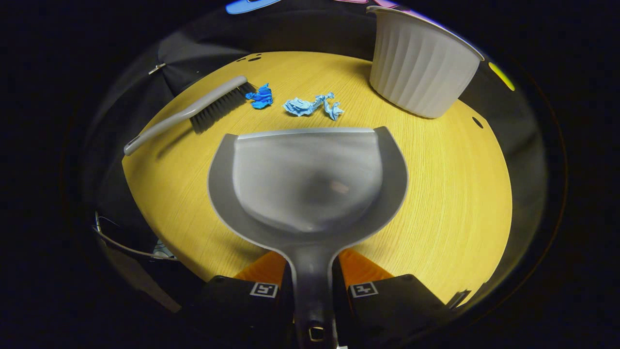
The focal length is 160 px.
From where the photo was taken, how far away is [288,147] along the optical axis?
181mm

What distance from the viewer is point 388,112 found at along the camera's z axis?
0.22 meters

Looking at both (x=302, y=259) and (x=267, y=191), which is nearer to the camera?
(x=302, y=259)

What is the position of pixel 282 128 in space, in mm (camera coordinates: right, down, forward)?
(-42, -82, 213)

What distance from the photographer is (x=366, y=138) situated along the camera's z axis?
18.0 centimetres

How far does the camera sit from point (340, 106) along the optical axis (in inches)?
8.95

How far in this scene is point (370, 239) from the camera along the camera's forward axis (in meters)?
0.15

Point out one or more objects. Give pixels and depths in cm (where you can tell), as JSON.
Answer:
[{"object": "small grey broom", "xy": [193, 112], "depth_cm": 17.8}, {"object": "darker blue scrap", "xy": [262, 97], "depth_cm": 22.7}, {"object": "bin", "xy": [421, 63]}, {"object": "grey dustpan", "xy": [310, 179], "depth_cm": 17.1}, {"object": "yellow wooden desktop", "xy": [451, 194]}]

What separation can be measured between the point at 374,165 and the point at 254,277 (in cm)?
17.4

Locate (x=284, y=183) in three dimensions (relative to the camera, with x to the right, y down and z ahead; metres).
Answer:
(-0.030, 0.007, 0.169)

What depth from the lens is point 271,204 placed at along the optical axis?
161 mm

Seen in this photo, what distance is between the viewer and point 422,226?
5.69 inches

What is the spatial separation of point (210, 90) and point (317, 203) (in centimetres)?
43.7

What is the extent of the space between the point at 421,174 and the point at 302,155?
0.533ft

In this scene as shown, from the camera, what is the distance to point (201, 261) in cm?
13.8

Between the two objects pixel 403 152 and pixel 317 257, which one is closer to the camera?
pixel 317 257

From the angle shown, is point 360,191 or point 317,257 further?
point 360,191

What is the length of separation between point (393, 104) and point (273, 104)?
0.22 meters
